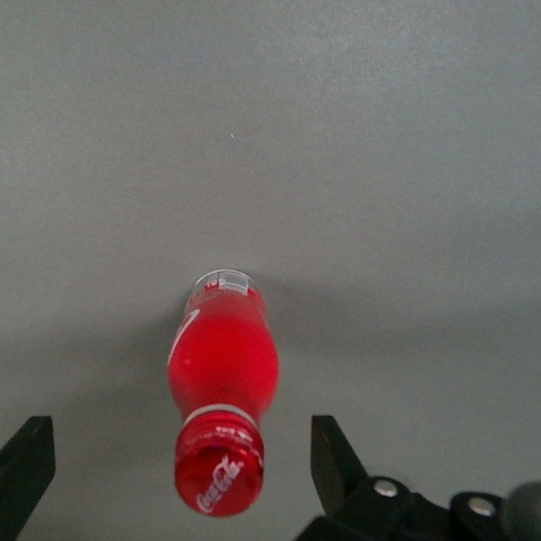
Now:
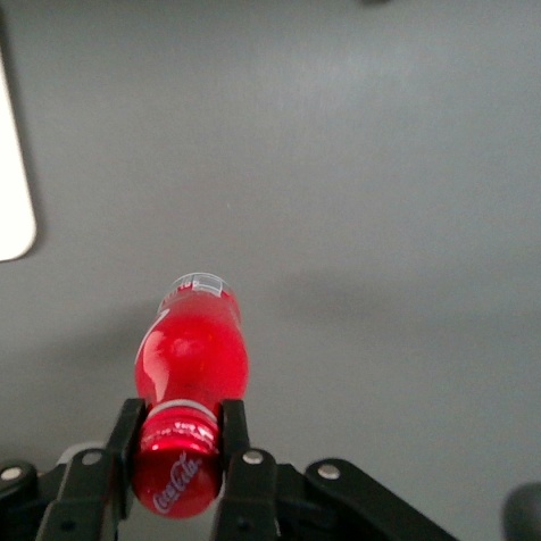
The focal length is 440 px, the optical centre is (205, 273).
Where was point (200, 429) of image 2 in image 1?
moved
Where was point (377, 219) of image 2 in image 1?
[479, 128]
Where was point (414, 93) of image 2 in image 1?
out of view
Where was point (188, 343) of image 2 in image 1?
moved
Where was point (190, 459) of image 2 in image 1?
moved
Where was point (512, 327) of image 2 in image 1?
out of view
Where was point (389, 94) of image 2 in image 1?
out of view
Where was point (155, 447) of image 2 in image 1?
moved
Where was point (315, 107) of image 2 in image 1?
out of view
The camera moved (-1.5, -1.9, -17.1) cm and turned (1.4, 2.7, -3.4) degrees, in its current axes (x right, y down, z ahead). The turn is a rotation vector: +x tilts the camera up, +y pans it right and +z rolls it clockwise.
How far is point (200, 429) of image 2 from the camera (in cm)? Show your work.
Match in image 1: it moved, so can't triangulate
Depth ~ 12.5 cm
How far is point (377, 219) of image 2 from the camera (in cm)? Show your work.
Match in image 1: (479, 128)
Lens distortion: small
Without the rotation = (479, 128) rotated by (-1.4, -2.7, 3.4) degrees = (457, 159)
Shift in x = 457 - 377 = 80 px
Pixels from centre = 457 - 205 = 252 px
Depth = (focal length * move right - pixels from centre * move ahead) / shift = (440 * (-1.5) - 252 * (-17.1)) / 80 = (-660 - (-4309.2)) / 80 = 3649.2 / 80 = 45.6 cm
